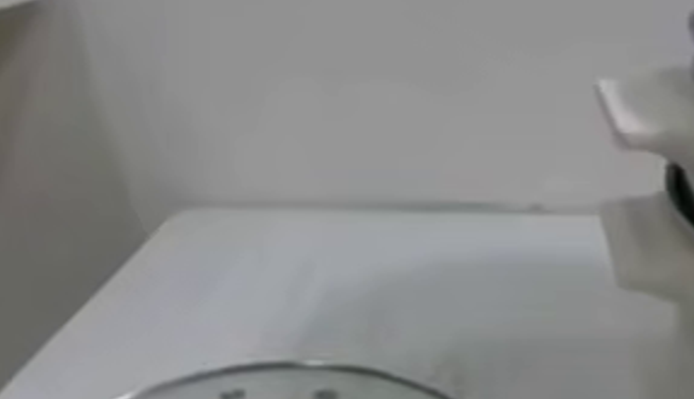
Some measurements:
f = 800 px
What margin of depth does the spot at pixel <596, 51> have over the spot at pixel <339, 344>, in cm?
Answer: by 12.5 centimeters
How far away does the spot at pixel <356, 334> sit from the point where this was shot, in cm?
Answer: It's about 52.4 centimeters away.
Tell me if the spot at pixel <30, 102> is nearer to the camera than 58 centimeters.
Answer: no
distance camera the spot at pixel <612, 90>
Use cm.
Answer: Depth: 33.1 centimeters.
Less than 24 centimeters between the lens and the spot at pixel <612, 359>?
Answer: no
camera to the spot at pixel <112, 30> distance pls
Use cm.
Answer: 71.1 centimeters from the camera.
